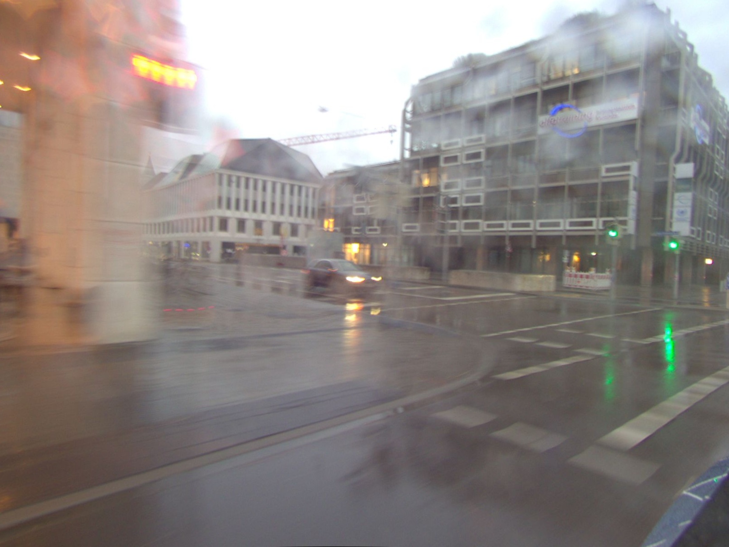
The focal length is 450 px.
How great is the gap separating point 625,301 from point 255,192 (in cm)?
5937

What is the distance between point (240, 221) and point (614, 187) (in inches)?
1957

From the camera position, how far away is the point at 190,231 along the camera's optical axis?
238 feet

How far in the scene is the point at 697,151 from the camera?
38.2m

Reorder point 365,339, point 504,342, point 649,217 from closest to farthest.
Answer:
point 365,339 < point 504,342 < point 649,217

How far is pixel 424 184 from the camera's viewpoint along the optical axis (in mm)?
50029

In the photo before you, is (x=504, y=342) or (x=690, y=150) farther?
(x=690, y=150)

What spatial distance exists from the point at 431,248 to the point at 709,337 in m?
44.5

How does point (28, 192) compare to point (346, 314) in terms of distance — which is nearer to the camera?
point (346, 314)

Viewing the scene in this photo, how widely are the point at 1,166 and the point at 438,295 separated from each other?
177ft

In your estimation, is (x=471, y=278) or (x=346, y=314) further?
(x=471, y=278)

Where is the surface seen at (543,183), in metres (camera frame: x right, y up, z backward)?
(15.33, 7.40, -39.85)

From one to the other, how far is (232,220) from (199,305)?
186ft

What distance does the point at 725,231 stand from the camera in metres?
51.1

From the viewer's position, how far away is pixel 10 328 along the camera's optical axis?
7.63m

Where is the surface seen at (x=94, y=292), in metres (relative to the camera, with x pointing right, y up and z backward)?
(-4.32, -0.30, -6.97)

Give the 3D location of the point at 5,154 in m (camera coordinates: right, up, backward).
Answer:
(-40.30, 12.88, -48.13)

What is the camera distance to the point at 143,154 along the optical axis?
718 cm

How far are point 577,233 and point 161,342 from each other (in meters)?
38.3

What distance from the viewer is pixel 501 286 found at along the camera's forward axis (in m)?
22.4

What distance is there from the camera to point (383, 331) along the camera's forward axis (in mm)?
9704

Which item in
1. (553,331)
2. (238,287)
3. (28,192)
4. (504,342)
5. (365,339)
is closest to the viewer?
(365,339)

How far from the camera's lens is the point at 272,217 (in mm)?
71444
